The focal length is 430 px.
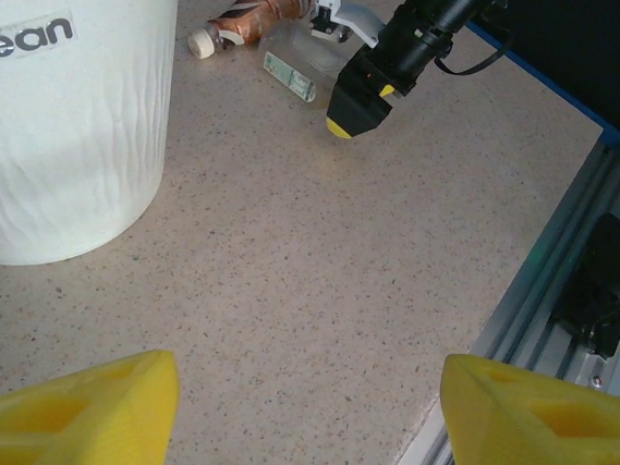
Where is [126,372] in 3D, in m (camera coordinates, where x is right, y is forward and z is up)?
(-0.034, 0.079, -0.026)

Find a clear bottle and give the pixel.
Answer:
(298, 64)

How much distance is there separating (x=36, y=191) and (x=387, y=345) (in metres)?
0.307

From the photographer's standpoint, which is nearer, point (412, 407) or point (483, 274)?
point (412, 407)

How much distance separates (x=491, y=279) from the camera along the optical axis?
462mm

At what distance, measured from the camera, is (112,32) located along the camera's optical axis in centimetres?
19.7

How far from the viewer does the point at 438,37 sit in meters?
0.376

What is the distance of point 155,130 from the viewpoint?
0.309 meters

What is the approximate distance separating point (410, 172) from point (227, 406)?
1.073 ft

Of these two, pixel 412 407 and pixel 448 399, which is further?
pixel 412 407

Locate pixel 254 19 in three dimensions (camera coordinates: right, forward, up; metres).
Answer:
(-0.067, 0.502, 0.258)

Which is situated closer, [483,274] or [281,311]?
[281,311]

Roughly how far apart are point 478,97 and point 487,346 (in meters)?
0.370

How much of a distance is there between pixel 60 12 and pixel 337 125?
0.307m

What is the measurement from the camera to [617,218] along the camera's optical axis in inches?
21.65

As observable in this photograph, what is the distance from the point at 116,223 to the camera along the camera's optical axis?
0.355 metres

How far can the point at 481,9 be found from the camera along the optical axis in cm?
35.7

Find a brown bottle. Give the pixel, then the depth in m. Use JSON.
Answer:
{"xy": [258, 9], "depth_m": 0.501}

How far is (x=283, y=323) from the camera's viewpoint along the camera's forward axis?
0.379 m
